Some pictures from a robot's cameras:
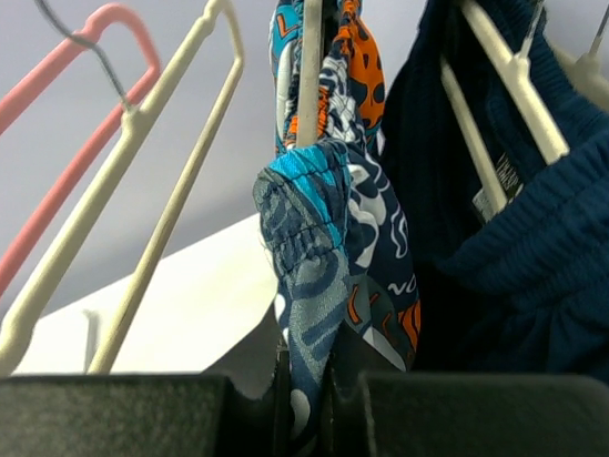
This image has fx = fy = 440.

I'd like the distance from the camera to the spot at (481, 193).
about 27.3 centimetres
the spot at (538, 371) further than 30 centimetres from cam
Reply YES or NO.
NO
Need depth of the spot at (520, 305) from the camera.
about 18.0 centimetres
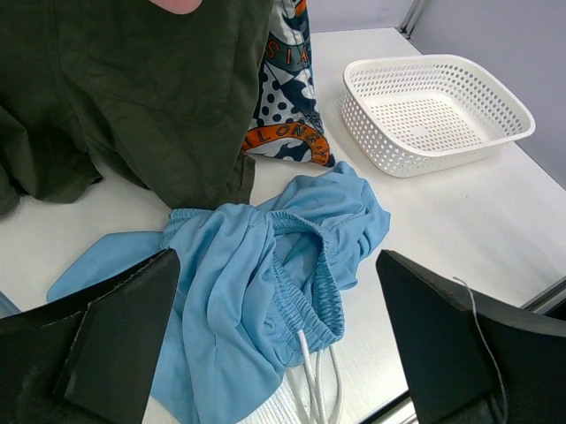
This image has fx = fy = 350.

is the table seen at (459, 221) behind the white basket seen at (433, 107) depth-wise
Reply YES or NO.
NO
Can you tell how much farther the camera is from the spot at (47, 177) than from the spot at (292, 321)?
about 5.7 centimetres
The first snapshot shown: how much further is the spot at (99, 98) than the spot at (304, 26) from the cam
about 38.3 centimetres
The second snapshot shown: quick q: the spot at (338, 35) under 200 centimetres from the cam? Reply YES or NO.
YES
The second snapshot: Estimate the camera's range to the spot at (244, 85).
about 34.7 centimetres
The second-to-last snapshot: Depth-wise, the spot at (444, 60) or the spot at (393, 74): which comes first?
the spot at (444, 60)
